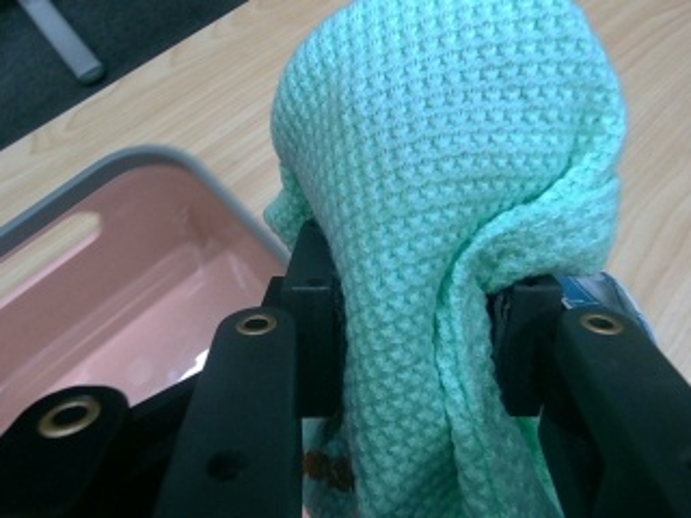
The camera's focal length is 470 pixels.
Is the spot at [260, 141] less than 20 centimetres from the camera?
no
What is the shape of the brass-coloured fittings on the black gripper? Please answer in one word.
Round
Of the spot at [676, 389] and the spot at [229, 311], which sits deeper in the scene?
the spot at [229, 311]
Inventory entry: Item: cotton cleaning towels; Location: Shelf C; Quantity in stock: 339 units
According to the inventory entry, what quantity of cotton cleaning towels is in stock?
The quantity in stock is 339 units.
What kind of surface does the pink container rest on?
It rests on a light-coloured surface with a wood-grain pattern.
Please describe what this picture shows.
The picture shows a black gripper holding a turquoise textured fabric item above a wood-grain surface, beside a pink container with a grey rim.
Need depth of the cloth near [452, 139] from the camera. Round it. Write numbers in words.
eight centimetres
How far is the pink bin near [74, 314] from where the picture was taken? Round it. Write numbers in words.
twenty-eight centimetres
